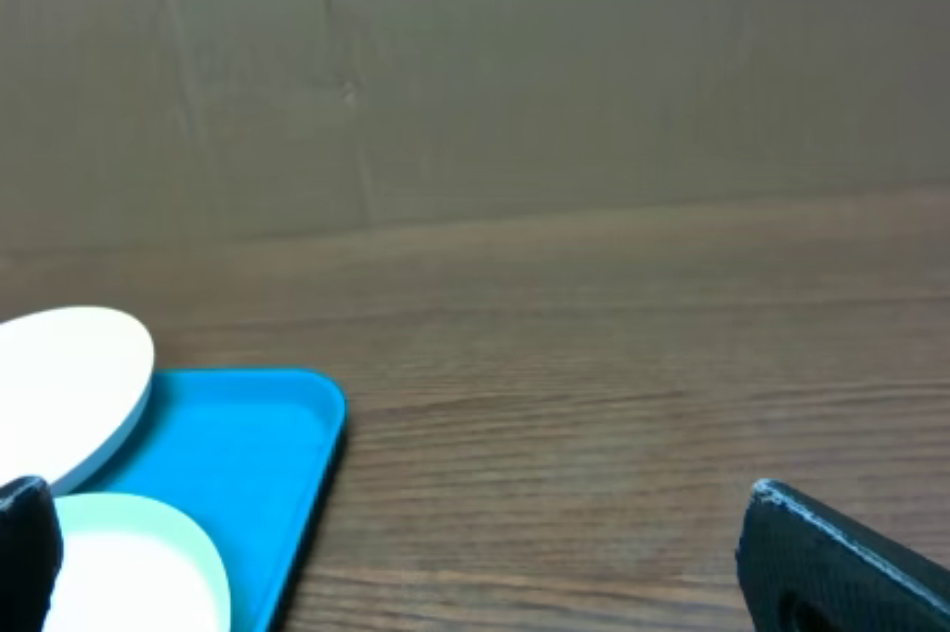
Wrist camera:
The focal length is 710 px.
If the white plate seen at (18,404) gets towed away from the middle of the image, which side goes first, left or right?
Left.
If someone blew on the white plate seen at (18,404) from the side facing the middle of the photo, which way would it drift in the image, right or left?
Left.
